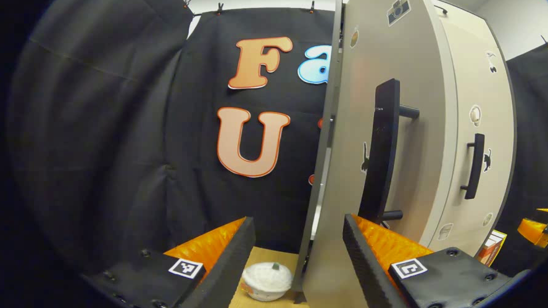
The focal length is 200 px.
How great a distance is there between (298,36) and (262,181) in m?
0.882

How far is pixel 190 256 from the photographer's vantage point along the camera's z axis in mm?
88

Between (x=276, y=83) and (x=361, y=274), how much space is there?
927 mm

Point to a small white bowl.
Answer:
[268, 280]

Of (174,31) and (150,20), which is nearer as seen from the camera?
(150,20)

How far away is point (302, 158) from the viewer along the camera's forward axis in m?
0.872

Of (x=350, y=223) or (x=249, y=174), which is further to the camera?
(x=249, y=174)

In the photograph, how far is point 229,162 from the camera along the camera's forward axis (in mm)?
916

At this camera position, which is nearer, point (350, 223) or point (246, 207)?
point (350, 223)

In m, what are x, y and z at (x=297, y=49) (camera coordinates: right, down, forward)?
(0.107, -0.613, 0.887)

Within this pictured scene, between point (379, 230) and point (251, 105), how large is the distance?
2.848 feet

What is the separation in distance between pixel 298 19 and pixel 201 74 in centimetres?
67.2

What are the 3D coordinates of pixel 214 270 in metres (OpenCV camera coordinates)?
(-0.031, 0.066, 0.079)

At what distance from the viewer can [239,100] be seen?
0.909m

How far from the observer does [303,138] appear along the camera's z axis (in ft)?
2.846

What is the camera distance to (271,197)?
90.6 cm

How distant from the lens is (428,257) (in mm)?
62

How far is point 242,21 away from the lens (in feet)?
3.106
